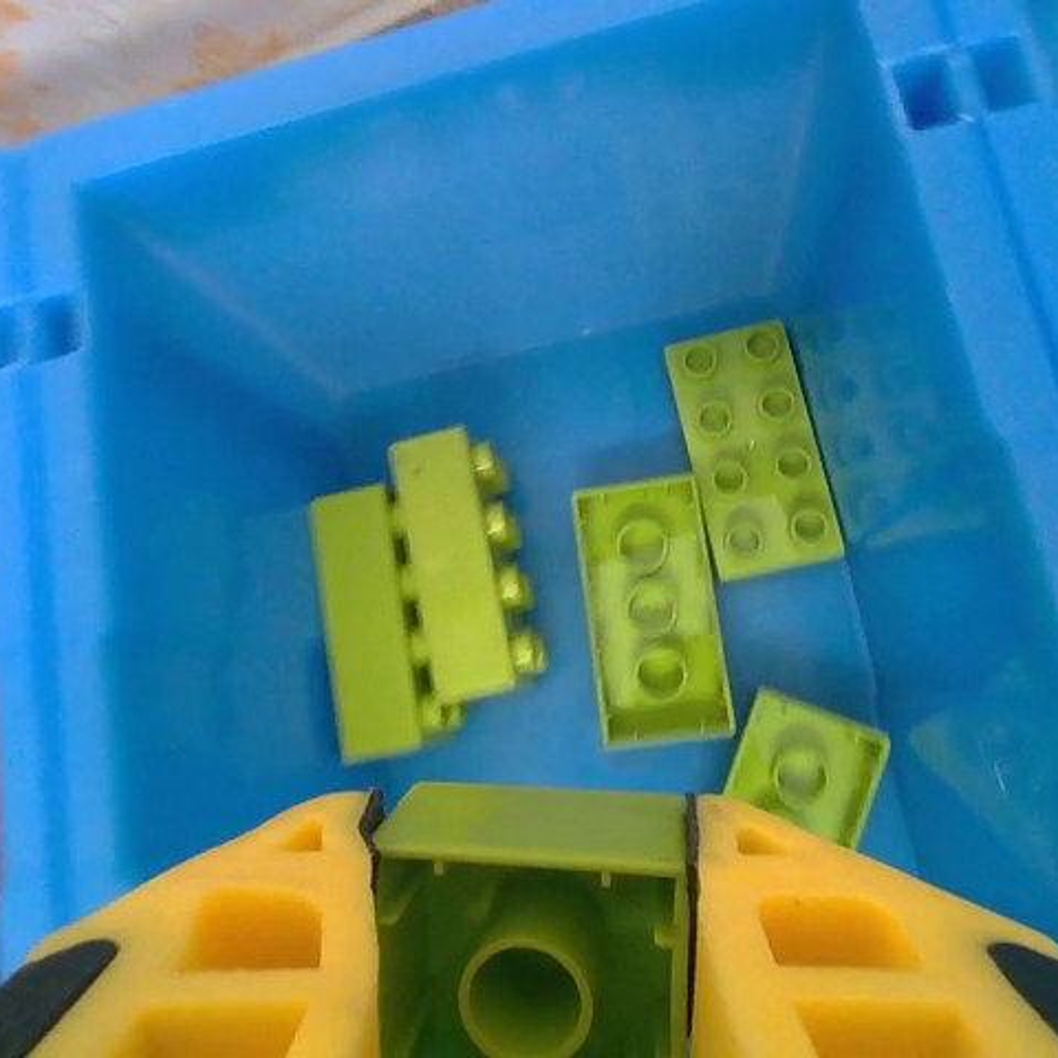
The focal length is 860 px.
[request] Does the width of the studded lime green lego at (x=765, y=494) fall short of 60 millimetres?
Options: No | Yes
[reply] Yes
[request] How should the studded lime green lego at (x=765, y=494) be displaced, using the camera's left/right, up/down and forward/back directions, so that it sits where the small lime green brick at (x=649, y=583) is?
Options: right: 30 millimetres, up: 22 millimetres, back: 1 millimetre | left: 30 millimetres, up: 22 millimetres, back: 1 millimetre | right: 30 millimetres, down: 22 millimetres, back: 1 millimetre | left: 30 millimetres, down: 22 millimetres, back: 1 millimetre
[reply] left: 30 millimetres, down: 22 millimetres, back: 1 millimetre
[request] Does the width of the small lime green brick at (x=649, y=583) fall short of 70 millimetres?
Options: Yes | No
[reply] Yes
